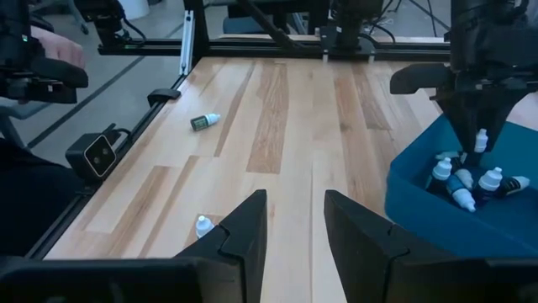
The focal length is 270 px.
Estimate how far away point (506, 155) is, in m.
0.346
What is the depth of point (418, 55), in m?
0.644
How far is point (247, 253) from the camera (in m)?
0.064
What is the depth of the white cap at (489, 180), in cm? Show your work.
Physical size ≈ 2.6 cm
Edges: (485, 189), (496, 168)
Size in pixels = √((496 − 485)² + (189 − 168)²) = 24 px
Distance from the camera = focal length × physical size / size in pixels = 270 × 2.6 / 24 = 29.2 cm
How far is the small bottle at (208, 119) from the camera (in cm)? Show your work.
Physical size ≈ 4.9 cm
Edges: (191, 126), (219, 116)
Size in pixels = √((219 − 191)² + (126 − 116)²) = 30 px
Distance from the camera = focal length × physical size / size in pixels = 270 × 4.9 / 30 = 44.1 cm
